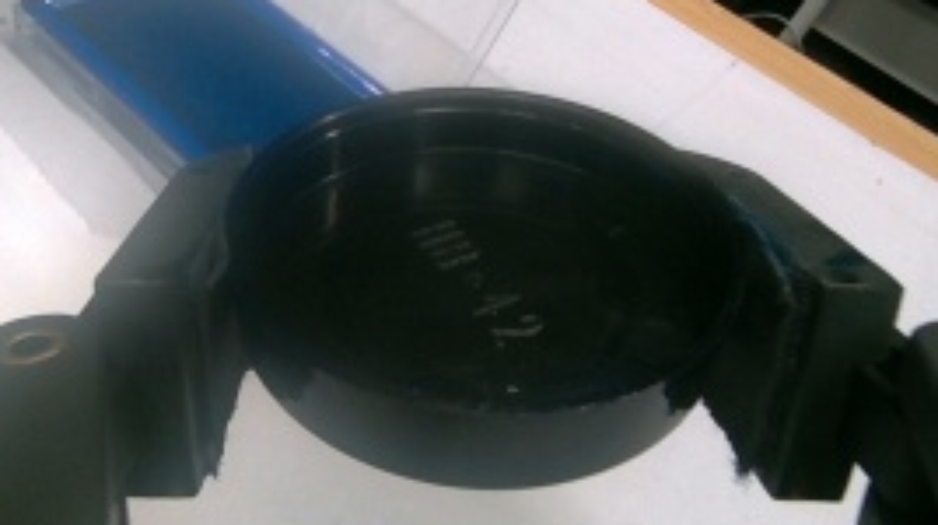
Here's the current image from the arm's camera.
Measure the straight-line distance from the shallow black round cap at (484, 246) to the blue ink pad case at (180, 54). 7.9in
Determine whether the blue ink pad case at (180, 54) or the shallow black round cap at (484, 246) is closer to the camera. the shallow black round cap
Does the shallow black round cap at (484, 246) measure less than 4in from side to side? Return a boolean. true
